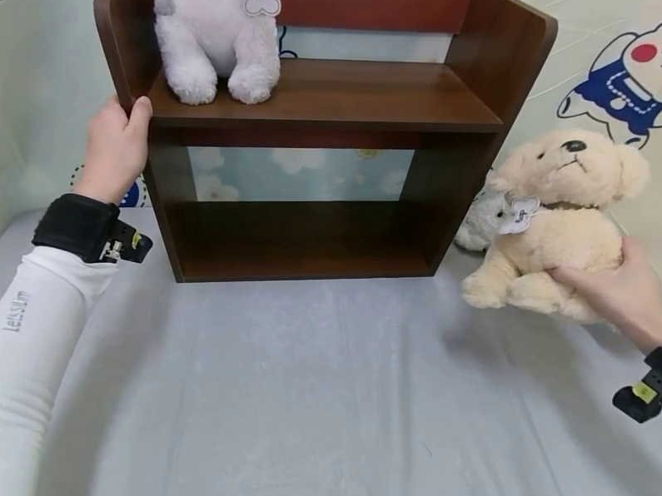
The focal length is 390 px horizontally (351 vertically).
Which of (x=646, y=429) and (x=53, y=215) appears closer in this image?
(x=53, y=215)

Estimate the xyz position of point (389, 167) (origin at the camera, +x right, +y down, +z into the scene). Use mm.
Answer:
(105, -161, 710)

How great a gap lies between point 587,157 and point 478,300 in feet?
0.618

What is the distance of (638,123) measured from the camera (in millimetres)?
635

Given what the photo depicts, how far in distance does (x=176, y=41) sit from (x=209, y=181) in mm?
347

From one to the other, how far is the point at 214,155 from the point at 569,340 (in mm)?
632

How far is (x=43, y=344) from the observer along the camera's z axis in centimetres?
27.1

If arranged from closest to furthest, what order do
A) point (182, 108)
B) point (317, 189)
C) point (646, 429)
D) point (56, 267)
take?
point (56, 267), point (182, 108), point (646, 429), point (317, 189)

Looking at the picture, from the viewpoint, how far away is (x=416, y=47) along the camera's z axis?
0.548 metres

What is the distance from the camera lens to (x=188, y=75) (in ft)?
1.220

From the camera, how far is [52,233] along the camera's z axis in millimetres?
290

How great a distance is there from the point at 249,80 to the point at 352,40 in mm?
217

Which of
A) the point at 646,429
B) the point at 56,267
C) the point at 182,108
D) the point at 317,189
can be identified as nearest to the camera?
the point at 56,267

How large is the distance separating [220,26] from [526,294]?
418mm

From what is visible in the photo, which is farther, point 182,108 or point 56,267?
point 182,108

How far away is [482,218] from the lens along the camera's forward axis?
67.4 cm

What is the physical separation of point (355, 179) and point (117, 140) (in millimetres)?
457

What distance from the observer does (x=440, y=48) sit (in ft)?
1.807

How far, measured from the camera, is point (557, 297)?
1.336 ft

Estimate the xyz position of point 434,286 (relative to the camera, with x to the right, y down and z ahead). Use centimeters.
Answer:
(15.8, 6.6, 61.6)

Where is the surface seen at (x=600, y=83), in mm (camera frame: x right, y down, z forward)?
(422, -287, 636)

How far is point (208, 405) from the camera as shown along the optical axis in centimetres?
44.9

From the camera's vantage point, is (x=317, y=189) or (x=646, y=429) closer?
(x=646, y=429)
